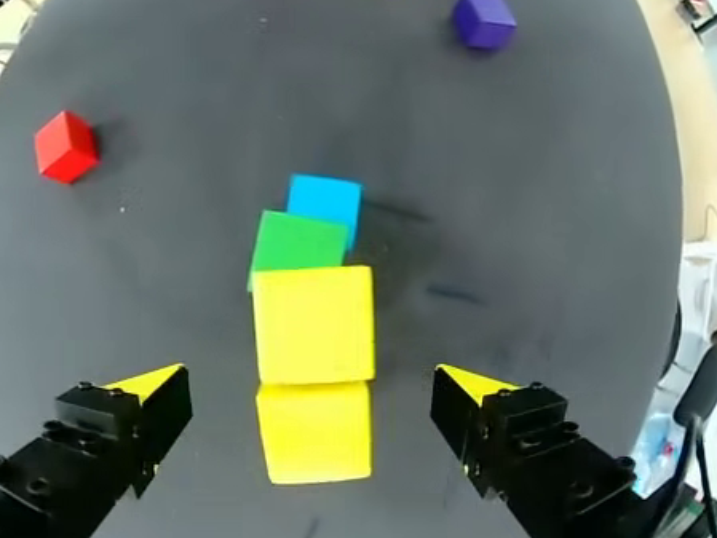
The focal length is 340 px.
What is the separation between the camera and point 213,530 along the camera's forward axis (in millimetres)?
164

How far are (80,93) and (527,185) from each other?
0.309 m

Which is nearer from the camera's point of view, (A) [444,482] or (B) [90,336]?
(B) [90,336]

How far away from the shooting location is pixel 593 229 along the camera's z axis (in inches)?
7.52

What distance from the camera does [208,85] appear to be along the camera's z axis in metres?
0.165

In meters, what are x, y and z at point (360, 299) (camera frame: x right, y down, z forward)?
(0.000, 0.008, 0.086)

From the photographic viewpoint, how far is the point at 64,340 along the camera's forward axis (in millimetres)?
153

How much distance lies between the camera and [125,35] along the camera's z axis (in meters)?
0.156

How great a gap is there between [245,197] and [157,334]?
0.301 ft

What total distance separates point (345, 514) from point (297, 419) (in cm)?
14.8

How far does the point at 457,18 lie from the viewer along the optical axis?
0.586 ft

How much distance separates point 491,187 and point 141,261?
0.669 feet

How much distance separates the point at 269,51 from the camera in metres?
0.169

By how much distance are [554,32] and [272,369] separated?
310 millimetres

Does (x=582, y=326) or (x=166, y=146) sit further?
(x=582, y=326)

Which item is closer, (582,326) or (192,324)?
(192,324)

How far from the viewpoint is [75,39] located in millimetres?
150

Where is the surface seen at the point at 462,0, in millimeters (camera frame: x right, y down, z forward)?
(75, -176, 164)

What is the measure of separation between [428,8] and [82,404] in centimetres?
27.3

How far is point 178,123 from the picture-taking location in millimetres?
163

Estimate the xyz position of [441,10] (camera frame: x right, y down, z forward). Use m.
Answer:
(0.064, -0.181, 0.182)
